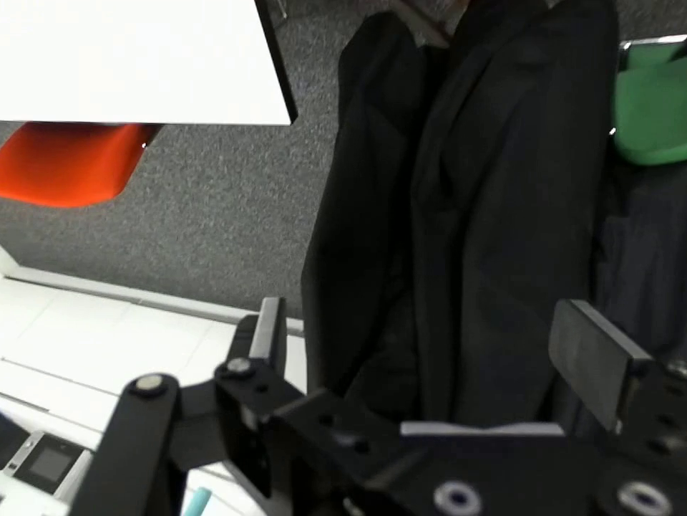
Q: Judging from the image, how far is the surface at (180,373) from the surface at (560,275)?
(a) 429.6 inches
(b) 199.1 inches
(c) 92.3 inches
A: c
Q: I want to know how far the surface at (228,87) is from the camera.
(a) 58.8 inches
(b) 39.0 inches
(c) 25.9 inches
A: c
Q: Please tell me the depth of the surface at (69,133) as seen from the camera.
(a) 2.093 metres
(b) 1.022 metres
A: b
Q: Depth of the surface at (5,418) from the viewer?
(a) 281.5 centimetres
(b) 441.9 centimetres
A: a
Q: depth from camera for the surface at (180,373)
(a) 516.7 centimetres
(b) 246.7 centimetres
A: b
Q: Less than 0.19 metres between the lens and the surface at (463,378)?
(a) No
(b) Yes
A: a
